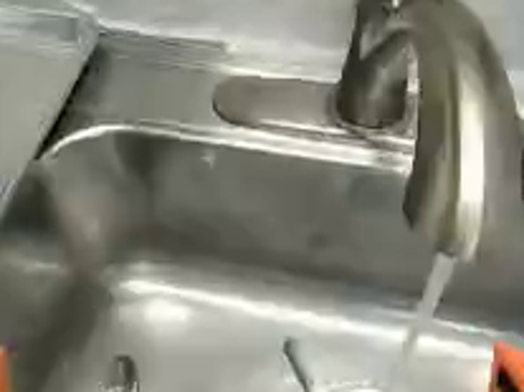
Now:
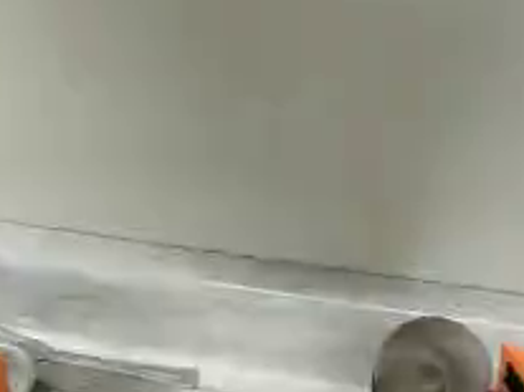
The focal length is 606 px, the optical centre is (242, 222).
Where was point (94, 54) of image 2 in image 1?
out of view
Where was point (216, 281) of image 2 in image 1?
out of view
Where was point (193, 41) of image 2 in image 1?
out of view
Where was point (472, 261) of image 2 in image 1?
out of view
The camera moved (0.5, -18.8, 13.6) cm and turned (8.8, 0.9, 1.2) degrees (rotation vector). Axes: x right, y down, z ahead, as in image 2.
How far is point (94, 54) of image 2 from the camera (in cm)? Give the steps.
In image 1: out of view, so can't triangulate
Depth ~ 29.5 cm
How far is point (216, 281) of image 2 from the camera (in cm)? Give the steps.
In image 1: out of view, so can't triangulate
Depth ~ 39.0 cm
